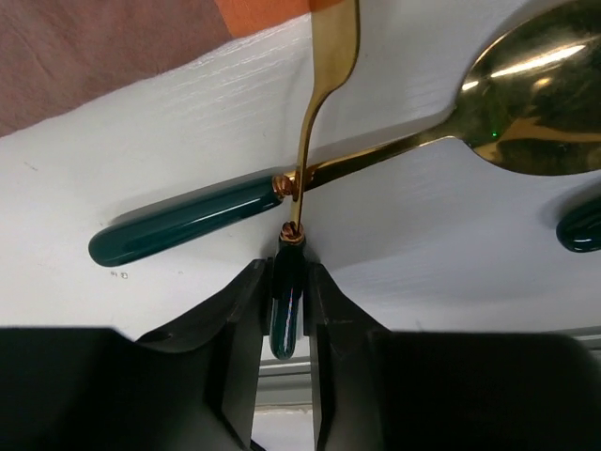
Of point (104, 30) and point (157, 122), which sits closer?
point (104, 30)

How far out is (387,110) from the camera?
0.339 ft

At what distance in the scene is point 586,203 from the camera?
0.365ft

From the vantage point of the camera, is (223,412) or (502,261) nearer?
(223,412)

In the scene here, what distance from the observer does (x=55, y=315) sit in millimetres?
210

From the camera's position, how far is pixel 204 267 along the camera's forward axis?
0.161 meters

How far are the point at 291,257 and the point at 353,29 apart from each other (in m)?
0.079

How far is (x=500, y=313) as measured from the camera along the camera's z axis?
0.154m

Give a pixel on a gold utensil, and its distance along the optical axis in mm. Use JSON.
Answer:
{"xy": [329, 76], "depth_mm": 98}

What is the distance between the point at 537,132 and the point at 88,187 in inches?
5.90

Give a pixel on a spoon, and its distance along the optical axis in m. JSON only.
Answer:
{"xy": [526, 94], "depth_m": 0.092}

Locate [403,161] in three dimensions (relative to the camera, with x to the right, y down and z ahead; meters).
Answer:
(0.032, -0.021, 0.113)

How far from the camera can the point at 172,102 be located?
0.363 ft

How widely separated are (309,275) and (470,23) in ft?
0.295

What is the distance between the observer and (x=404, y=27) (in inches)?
3.49

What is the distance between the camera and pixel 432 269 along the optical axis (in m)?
0.143

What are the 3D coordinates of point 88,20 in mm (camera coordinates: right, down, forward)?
(-55, -54, 94)

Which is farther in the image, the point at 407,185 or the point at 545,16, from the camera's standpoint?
the point at 407,185

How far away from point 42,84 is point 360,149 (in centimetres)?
9.7
